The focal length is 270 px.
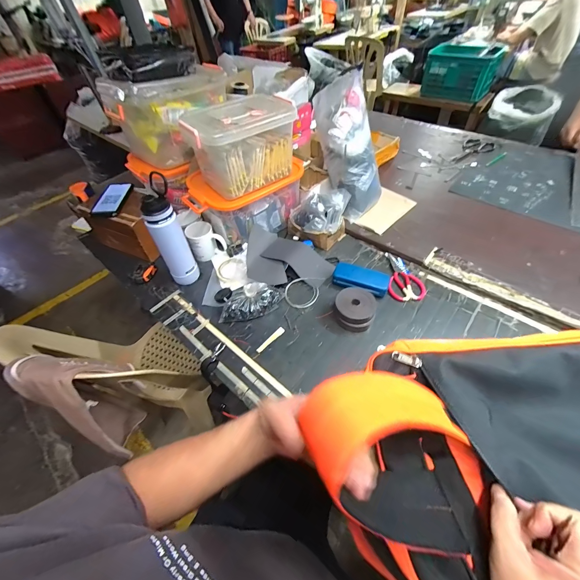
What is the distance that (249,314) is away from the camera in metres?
0.702

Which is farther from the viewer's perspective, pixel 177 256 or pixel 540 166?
pixel 540 166

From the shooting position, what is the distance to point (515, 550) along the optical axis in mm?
256

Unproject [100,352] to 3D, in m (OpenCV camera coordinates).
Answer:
(-0.658, 0.218, 0.940)

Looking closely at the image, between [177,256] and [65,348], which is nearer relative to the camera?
[177,256]

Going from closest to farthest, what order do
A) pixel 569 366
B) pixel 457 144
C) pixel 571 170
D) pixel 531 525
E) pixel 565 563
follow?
pixel 565 563, pixel 531 525, pixel 569 366, pixel 571 170, pixel 457 144

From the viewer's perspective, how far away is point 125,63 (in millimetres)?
636

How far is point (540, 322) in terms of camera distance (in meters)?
0.666

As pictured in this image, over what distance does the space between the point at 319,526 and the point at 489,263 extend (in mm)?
797

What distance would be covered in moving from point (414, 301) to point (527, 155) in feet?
3.099

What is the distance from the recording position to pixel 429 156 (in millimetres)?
1209

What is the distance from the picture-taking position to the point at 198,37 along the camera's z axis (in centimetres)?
165.7

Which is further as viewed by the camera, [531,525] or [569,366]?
[569,366]

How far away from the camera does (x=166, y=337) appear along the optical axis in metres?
1.090

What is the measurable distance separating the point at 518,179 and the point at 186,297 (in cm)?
127.1

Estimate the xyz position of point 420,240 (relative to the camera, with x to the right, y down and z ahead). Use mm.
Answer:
(419, -160, 868)

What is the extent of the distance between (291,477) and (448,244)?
0.784 m

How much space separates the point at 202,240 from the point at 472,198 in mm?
951

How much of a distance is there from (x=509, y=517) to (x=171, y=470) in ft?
1.251

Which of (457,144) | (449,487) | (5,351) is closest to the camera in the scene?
(449,487)

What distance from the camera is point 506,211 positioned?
919 millimetres

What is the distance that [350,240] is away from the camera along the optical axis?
0.911 meters

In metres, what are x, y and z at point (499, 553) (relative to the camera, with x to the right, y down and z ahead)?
(0.202, 0.254, 0.262)
